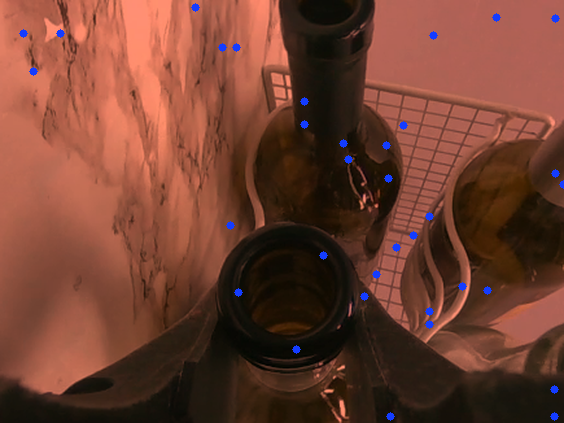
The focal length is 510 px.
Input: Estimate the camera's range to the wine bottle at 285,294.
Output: roughly 13.9 centimetres
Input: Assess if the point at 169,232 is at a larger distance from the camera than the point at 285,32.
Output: yes
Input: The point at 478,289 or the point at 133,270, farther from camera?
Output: the point at 478,289
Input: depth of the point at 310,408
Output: roughly 18.0 centimetres
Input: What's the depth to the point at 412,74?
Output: roughly 35.9 centimetres
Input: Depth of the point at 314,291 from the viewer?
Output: roughly 13.4 centimetres
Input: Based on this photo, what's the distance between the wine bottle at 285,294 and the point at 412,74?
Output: roughly 26.8 centimetres
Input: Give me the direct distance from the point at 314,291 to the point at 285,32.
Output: roughly 8.0 centimetres
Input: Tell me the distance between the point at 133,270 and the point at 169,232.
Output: roughly 2.7 centimetres
